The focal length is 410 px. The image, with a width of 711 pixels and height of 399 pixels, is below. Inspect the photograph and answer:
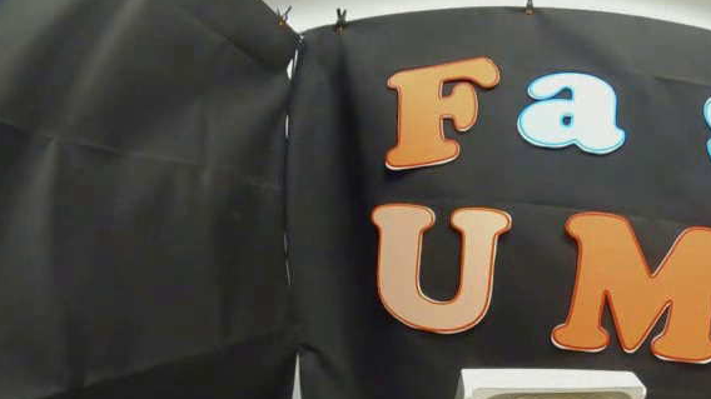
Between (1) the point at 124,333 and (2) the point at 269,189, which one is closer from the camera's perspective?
(1) the point at 124,333

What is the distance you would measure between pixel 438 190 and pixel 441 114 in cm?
21.2

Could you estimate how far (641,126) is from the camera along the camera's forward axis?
0.69 meters

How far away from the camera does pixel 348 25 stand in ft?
3.70

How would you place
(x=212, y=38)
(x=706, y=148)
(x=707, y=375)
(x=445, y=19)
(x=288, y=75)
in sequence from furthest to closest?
(x=288, y=75)
(x=445, y=19)
(x=212, y=38)
(x=706, y=148)
(x=707, y=375)

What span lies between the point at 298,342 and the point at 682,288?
918 mm

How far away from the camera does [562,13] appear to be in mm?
844

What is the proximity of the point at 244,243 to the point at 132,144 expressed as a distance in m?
0.37

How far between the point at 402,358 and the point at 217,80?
2.773 feet

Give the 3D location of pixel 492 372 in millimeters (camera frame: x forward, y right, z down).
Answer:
(357, 138, 200)

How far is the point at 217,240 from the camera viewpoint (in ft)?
2.62

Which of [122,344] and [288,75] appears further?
[288,75]

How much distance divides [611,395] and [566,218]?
0.47 m

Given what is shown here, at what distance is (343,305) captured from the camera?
948 mm

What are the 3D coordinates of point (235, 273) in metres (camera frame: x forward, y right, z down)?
(0.833, -0.263, 0.165)

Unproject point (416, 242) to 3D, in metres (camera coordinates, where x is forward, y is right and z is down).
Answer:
(0.865, 0.133, 0.105)

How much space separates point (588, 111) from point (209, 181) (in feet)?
2.65

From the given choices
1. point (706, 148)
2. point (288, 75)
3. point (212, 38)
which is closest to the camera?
point (706, 148)

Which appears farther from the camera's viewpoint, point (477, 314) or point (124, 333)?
point (477, 314)

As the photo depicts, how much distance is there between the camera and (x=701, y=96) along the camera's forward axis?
63.3 cm

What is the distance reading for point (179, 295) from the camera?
0.67m

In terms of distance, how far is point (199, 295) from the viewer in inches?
28.28

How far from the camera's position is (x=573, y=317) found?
25.68 inches
